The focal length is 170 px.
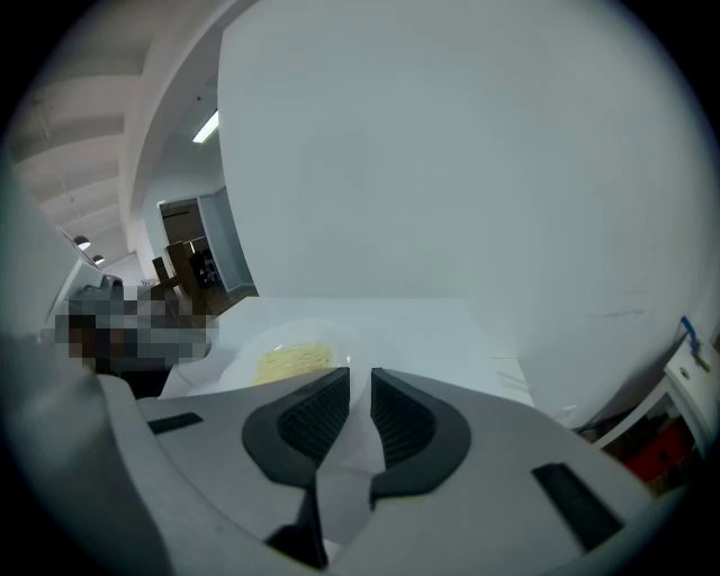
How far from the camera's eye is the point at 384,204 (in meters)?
0.316

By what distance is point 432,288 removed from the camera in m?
0.357

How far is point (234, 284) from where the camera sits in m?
3.787

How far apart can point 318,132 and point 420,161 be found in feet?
0.735

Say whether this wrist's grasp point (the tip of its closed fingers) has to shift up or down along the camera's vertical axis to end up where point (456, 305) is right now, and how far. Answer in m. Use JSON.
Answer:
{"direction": "up", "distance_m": 0.026}

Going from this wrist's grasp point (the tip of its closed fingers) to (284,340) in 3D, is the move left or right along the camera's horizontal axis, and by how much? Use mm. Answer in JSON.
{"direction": "left", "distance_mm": 85}

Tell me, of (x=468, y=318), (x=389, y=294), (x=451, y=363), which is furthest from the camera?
(x=389, y=294)

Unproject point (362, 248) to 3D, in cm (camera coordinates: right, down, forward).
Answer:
(0.9, -9.0, 37.5)

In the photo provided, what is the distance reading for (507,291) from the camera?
0.974ft

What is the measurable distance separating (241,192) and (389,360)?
594 mm

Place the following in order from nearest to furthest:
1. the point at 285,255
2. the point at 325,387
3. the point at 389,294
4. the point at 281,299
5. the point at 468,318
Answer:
1. the point at 325,387
2. the point at 468,318
3. the point at 281,299
4. the point at 389,294
5. the point at 285,255

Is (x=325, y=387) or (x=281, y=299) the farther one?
(x=281, y=299)

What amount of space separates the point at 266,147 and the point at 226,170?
0.658 feet

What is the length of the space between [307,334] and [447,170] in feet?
1.149

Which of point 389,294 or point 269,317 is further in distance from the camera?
point 389,294

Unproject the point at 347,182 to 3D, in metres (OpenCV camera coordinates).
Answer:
(-0.024, -0.219, 0.320)

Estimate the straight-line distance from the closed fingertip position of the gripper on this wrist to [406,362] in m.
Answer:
0.081

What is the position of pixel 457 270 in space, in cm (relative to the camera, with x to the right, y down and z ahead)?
(20.4, -3.6, 32.2)

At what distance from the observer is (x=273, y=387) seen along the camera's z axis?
0.253 feet

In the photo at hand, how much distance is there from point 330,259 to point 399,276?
0.176 meters

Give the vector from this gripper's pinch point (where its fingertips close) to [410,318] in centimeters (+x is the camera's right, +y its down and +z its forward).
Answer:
(7.8, -1.0, 12.1)

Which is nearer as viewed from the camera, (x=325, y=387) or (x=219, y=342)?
(x=325, y=387)

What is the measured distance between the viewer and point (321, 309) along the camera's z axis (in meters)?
0.285

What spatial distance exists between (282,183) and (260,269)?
29.6 centimetres

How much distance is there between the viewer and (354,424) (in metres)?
0.109

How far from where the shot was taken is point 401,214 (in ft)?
1.031

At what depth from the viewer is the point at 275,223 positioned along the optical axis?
0.428 meters
